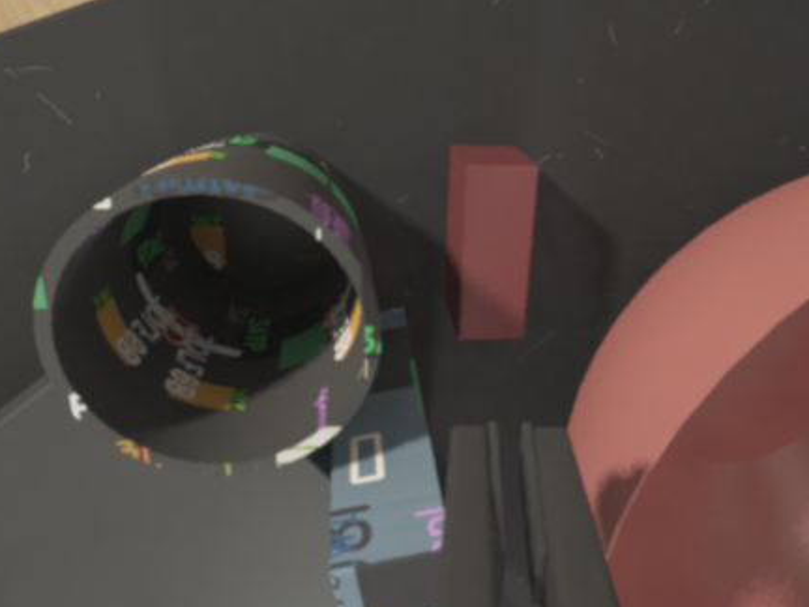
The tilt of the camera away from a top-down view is 23 deg.
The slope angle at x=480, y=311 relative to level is 0 deg.
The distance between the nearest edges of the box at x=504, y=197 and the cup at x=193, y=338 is 33 millimeters.
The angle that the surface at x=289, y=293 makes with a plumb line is 7 deg.
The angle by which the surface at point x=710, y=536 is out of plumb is 47 deg.
